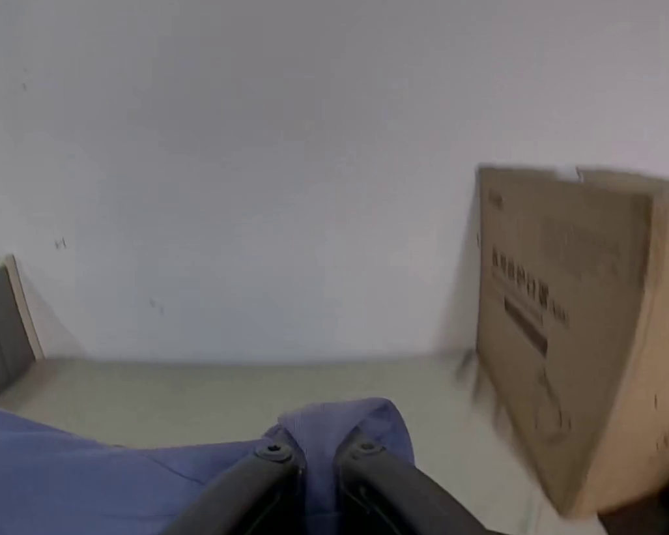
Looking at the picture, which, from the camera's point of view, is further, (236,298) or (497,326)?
(236,298)

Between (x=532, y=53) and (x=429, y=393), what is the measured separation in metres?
0.90

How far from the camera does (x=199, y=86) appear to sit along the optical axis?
844 mm

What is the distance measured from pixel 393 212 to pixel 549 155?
45.8 cm

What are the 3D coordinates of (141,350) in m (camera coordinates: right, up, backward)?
(-0.616, -0.265, -1.063)

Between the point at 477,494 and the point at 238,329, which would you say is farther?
the point at 238,329

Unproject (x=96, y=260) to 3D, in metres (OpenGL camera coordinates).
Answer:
(-0.734, 0.022, -0.989)

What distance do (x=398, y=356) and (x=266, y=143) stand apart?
2.197 ft

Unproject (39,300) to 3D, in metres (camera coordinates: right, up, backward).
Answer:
(-1.043, -0.116, -1.036)

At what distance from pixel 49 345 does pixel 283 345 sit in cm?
90.5

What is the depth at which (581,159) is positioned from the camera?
33.43 inches

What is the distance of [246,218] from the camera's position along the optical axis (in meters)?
0.94

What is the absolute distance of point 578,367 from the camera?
0.46 m

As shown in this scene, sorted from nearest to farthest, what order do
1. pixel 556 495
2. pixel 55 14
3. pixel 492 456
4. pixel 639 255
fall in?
pixel 639 255
pixel 556 495
pixel 492 456
pixel 55 14

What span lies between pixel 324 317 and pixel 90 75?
0.99 m

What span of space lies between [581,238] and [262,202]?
725 millimetres

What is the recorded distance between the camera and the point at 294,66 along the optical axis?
2.707ft

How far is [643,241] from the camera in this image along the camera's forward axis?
1.039 feet

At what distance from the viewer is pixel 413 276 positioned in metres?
0.96

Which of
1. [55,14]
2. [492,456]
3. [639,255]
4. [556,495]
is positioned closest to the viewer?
[639,255]

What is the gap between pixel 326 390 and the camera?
87.0 centimetres

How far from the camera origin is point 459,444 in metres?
0.65
